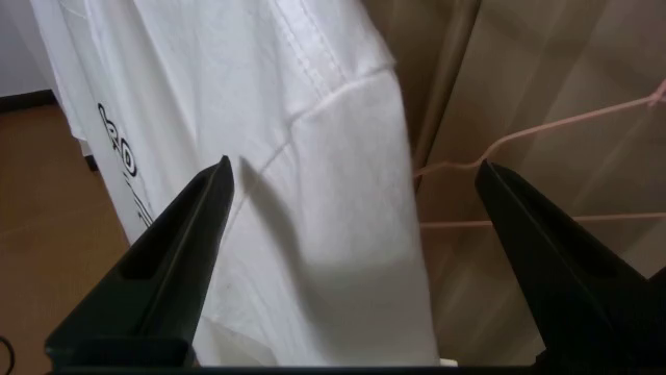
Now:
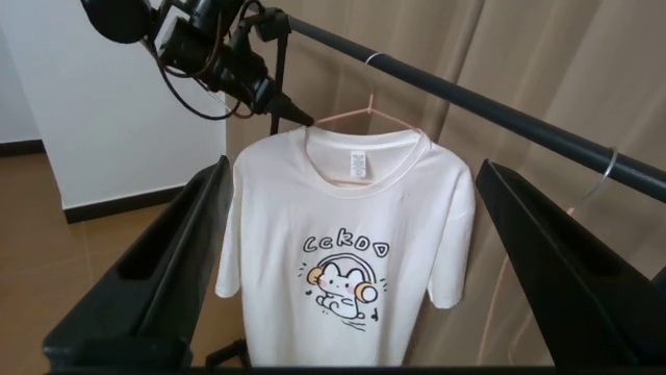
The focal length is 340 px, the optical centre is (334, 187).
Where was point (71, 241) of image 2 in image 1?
[96, 187]
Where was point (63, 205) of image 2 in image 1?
[83, 153]
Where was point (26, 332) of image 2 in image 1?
[67, 272]
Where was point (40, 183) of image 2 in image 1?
[59, 134]
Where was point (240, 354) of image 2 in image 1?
hidden
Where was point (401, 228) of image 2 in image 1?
hidden
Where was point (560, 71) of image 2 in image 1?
out of view
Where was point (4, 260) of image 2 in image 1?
[37, 208]
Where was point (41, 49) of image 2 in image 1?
out of view
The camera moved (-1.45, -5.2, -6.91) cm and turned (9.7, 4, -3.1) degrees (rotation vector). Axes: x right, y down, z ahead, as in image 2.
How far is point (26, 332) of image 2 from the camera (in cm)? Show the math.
Match in image 1: (67, 272)
Lens distortion: too large to triangulate
Depth by eye ~ 117.6 cm
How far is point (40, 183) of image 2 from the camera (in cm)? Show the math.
Match in image 1: (59, 134)
Lens distortion: too large to triangulate
Depth by eye ~ 179.5 cm
